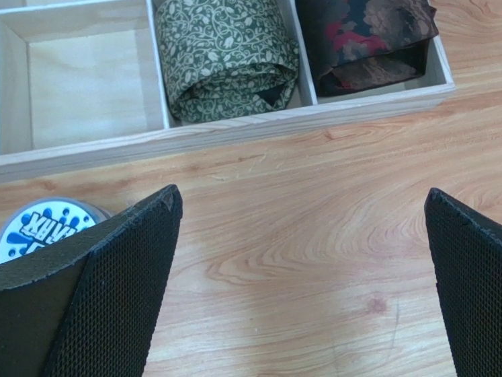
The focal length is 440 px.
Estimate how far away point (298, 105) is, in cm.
36.8
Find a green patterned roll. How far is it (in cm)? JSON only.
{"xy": [224, 44], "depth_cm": 28.5}
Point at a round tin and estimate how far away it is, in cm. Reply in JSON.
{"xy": [40, 223], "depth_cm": 26.2}
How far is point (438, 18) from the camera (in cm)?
41.8
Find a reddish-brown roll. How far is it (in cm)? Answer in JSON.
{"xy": [365, 19], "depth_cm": 30.2}
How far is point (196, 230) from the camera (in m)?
0.34
